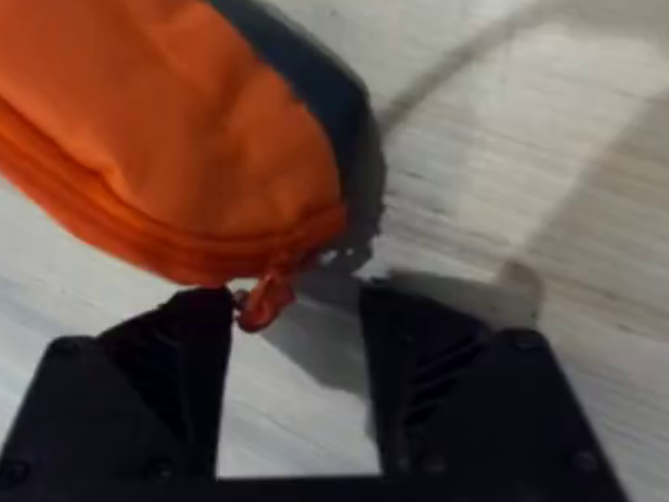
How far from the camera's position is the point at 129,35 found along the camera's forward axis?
0.509 ft

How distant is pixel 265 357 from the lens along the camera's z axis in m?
0.239

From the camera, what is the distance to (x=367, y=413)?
0.226 m

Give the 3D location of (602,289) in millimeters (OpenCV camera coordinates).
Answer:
(77, 11, 181)

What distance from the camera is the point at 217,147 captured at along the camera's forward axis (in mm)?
153

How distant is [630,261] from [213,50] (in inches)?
5.13

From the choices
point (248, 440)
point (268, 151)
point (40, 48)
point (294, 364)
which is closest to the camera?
point (40, 48)

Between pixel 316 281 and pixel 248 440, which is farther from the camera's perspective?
pixel 248 440

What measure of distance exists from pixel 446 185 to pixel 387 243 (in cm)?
2.8

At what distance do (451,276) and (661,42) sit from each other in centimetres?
8.5

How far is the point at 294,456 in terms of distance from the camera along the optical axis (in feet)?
0.809

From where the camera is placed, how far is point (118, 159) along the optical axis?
136 millimetres

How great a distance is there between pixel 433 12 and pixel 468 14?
0.010 metres

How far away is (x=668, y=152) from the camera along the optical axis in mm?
165

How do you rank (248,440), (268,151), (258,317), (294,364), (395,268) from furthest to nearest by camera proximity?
(248,440), (294,364), (395,268), (258,317), (268,151)

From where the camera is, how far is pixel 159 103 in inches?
5.88

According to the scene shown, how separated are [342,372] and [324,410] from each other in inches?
0.77

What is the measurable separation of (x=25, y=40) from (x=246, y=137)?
0.058m

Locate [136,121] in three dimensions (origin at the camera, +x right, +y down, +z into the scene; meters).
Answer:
(-0.048, -0.031, 0.143)

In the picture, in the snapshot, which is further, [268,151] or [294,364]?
[294,364]

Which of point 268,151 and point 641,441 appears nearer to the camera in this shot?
point 268,151

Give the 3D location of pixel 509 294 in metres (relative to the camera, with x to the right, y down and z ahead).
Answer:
(0.054, 0.014, 0.192)

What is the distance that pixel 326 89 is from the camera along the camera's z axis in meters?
0.182
